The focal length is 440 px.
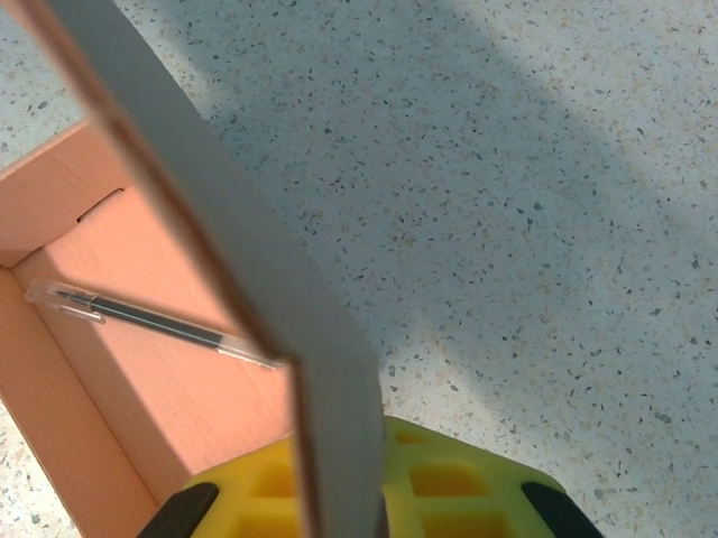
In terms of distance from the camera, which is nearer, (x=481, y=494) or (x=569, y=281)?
(x=481, y=494)

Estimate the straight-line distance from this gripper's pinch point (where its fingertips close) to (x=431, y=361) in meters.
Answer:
0.108

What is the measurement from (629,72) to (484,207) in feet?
0.368

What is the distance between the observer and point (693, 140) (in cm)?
22.1

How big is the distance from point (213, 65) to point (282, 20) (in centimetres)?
4.5

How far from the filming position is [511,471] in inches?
2.62

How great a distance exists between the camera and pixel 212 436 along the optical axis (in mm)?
188

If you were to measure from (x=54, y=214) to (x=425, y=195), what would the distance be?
171mm

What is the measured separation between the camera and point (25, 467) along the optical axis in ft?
0.610

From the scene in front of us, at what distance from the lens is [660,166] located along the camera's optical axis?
217mm

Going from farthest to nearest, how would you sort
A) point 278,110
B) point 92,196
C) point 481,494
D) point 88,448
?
point 278,110 > point 92,196 > point 88,448 > point 481,494

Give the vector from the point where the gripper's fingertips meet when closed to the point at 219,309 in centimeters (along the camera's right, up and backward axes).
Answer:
(-6.6, 1.8, -10.7)

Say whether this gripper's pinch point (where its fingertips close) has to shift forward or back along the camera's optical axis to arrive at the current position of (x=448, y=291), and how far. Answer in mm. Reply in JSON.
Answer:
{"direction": "forward", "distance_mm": 110}

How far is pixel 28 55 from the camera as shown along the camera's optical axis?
0.759 feet

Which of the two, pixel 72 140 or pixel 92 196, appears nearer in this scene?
pixel 72 140

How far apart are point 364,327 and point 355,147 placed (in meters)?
0.090

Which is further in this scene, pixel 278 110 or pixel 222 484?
pixel 278 110

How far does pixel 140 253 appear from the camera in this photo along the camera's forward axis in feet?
0.673

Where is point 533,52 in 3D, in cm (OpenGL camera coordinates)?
(9.2, 11.8, -23.2)

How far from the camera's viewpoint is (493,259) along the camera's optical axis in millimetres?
207

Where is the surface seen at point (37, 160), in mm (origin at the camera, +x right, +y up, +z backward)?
(-128, 45, -173)

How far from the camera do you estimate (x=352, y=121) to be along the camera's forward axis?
223 mm

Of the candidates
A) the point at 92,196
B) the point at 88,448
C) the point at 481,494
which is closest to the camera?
the point at 481,494

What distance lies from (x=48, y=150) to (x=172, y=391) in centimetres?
11.1

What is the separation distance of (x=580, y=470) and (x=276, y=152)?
0.660 ft

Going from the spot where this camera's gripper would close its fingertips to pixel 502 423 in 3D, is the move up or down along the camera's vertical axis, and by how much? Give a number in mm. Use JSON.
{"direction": "down", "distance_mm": 31}

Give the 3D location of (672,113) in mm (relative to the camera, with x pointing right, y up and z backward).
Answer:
(161, 82, -224)
